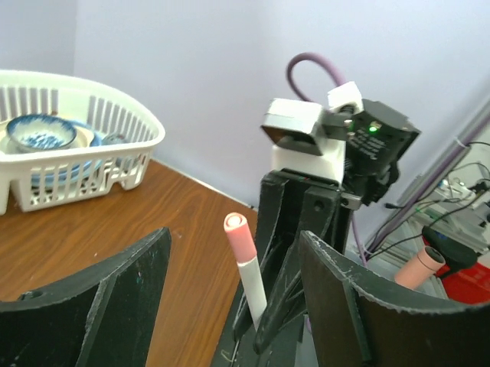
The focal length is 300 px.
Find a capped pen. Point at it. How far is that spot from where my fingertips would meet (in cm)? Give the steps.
Where the fingertips would meet: at (233, 235), depth ≈ 14.8 cm
Capped pen: at (253, 279), depth ≈ 18.8 cm
Forward = object depth - fingertip depth = 18.8 - 14.8 = 4.0 cm
Right of the fingertips ≈ 1.0 cm
Down from the fingertips ≈ 3.4 cm
Straight-line distance = sqrt(forward^2 + right^2 + down^2) = sqrt(4.0^2 + 1.0^2 + 3.4^2) = 5.3 cm
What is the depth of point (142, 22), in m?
0.771
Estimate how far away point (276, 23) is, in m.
0.693
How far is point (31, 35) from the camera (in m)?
0.712
